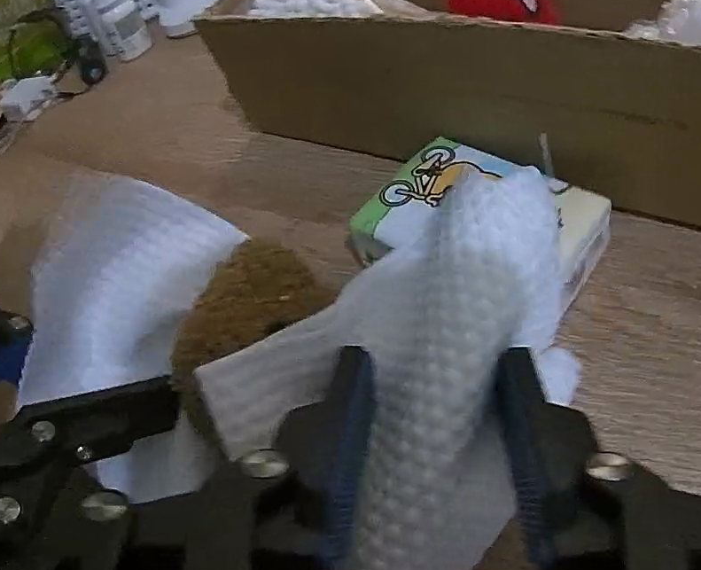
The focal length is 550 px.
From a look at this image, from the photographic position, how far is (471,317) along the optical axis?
112 millimetres

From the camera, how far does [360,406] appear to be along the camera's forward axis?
0.340 feet

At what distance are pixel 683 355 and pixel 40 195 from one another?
1.063 feet

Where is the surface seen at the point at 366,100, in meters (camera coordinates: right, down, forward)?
(0.005, -0.063, 0.181)

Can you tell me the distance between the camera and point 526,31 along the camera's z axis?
11.7 cm

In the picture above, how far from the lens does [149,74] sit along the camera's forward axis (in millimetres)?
338

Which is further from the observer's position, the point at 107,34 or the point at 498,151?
the point at 107,34

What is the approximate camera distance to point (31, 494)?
0.10 metres

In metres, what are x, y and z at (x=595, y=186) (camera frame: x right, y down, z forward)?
(0.076, -0.030, 0.156)

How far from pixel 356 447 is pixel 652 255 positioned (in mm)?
109

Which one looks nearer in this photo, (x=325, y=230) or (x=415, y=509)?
(x=415, y=509)

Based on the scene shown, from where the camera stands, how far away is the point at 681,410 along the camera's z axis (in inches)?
4.62

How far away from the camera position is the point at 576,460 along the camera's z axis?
0.08 meters

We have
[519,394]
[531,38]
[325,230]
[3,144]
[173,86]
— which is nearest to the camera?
[519,394]

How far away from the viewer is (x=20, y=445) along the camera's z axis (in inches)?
4.47

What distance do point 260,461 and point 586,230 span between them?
10.4 cm

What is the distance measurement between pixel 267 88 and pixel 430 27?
0.308 feet

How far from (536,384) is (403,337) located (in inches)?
1.21

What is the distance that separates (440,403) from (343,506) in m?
0.03

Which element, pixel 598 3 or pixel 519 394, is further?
pixel 598 3

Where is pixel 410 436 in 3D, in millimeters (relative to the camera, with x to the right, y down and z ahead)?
(11, 30, 105)

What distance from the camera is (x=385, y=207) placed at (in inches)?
6.25

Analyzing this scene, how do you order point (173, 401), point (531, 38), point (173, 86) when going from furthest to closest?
point (173, 86) → point (173, 401) → point (531, 38)
